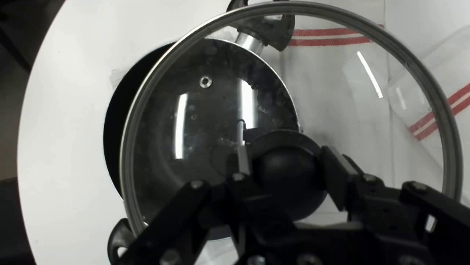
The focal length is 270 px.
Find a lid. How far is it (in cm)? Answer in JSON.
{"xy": [253, 87], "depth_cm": 22.6}
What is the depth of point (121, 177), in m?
0.217
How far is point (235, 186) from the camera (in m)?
0.119
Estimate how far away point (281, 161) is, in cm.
15.8
